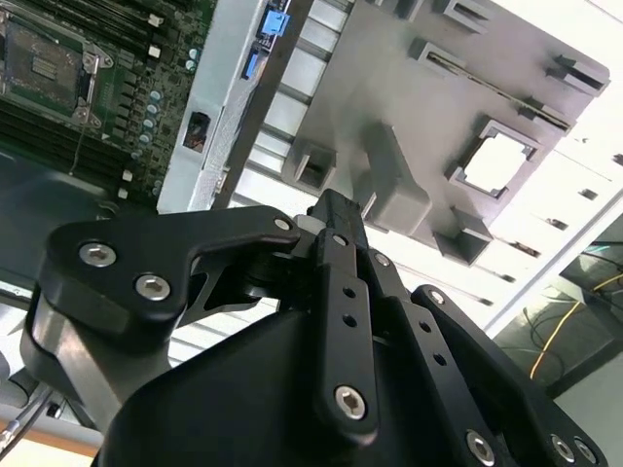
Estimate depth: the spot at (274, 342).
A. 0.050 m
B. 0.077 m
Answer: B
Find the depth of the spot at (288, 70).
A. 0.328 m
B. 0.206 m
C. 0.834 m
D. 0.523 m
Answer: A
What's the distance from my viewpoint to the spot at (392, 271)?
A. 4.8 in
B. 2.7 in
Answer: A
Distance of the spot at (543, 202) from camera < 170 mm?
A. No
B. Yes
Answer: A
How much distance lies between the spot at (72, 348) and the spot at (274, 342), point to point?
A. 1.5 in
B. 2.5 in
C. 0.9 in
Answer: A
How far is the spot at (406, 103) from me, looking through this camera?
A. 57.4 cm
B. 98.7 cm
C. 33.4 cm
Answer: C
